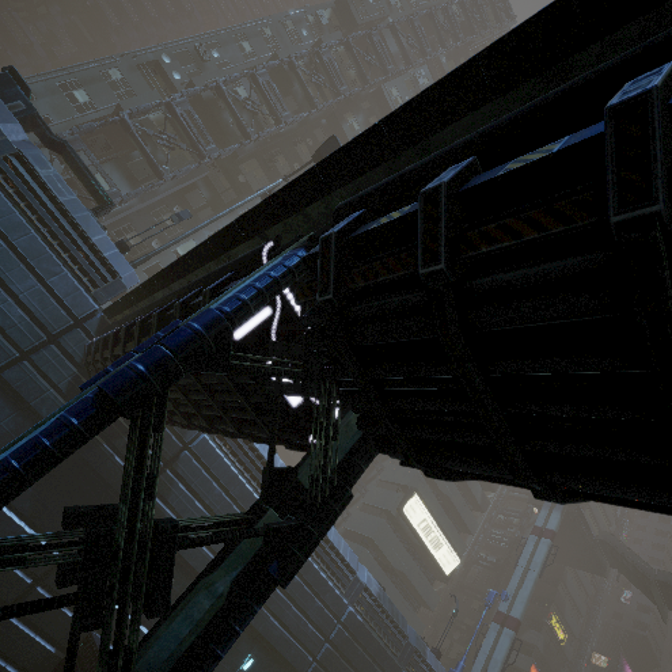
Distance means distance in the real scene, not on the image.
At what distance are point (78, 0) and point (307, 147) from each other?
151ft

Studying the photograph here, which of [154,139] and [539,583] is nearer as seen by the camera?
[154,139]

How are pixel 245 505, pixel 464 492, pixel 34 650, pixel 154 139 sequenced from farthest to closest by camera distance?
1. pixel 464 492
2. pixel 154 139
3. pixel 245 505
4. pixel 34 650

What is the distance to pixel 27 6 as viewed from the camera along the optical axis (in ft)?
187

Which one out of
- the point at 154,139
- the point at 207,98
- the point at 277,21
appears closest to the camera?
the point at 154,139

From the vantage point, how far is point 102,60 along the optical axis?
111 feet

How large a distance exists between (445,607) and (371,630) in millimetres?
34687

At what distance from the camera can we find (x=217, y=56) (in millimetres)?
36038

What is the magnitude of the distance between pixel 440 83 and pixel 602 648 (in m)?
92.4

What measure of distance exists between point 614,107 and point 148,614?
17.1 ft

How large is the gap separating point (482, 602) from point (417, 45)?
209 feet

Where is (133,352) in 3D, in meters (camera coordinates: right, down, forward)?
(-2.36, 0.20, 5.25)

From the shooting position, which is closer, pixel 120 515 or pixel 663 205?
pixel 663 205

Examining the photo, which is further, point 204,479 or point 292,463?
point 292,463

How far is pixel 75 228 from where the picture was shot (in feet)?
54.2

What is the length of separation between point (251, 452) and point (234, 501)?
2.17m

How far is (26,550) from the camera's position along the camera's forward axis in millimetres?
4351

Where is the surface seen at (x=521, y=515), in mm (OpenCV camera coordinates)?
(24891, 23939, 55769)

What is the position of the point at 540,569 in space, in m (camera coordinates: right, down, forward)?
(18.69, 21.25, 37.77)

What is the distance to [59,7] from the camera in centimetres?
5968

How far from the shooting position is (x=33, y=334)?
49.2ft

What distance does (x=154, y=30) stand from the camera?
6382cm

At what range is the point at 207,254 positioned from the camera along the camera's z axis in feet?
30.1
